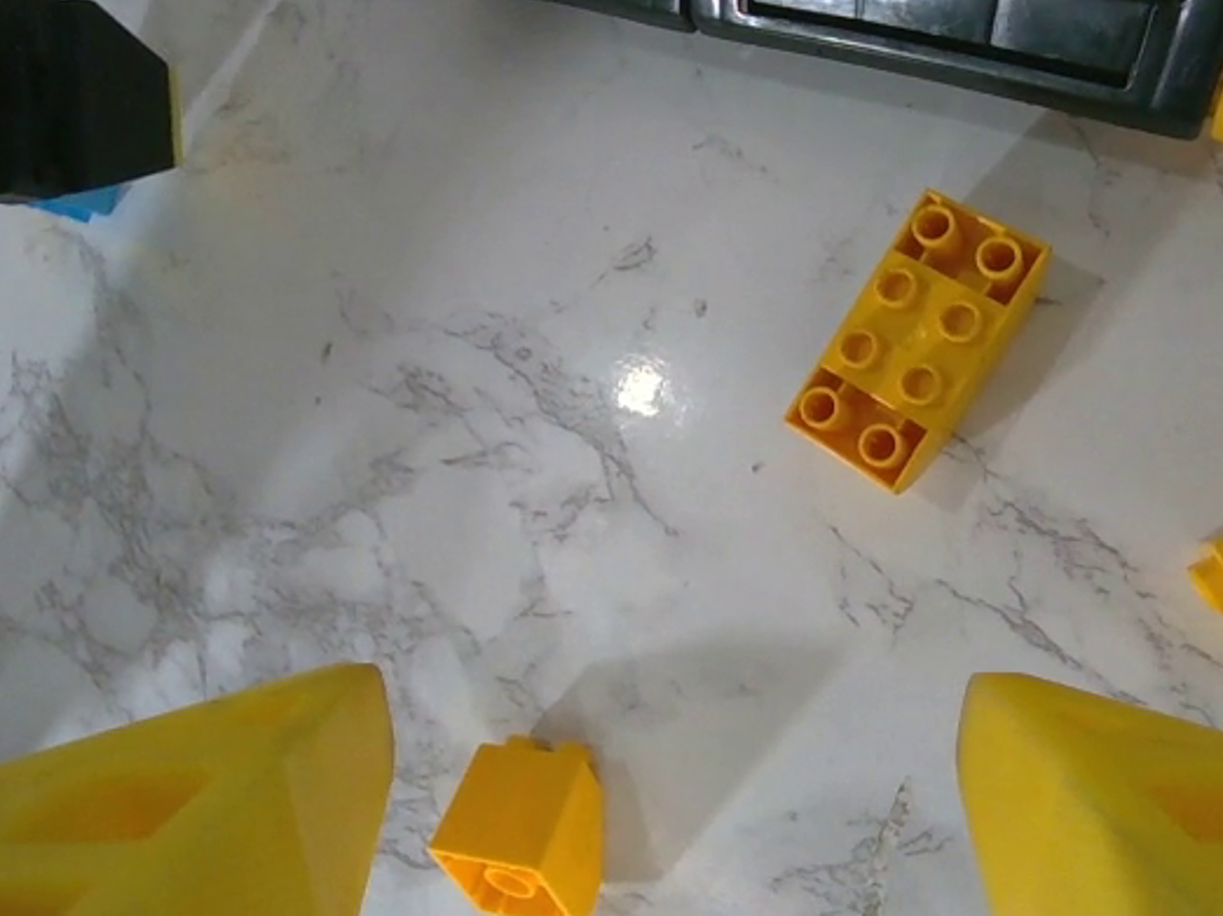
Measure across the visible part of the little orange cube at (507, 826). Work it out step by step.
True size ≈ 4.1 cm
Opposite edges: (439, 826), (605, 826)
Size in pixels = 605 - 439 = 166 px
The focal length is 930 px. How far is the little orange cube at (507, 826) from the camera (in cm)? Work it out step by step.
Distance from the camera = focal length · true size / size in pixels = 930 · 4.1 / 166 = 23.0 cm
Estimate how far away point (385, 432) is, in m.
0.290
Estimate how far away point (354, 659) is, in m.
0.278
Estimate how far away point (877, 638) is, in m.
0.216
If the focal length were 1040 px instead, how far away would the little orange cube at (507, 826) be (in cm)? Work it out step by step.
Distance from the camera = focal length · true size / size in pixels = 1040 · 4.1 / 166 = 25.7 cm
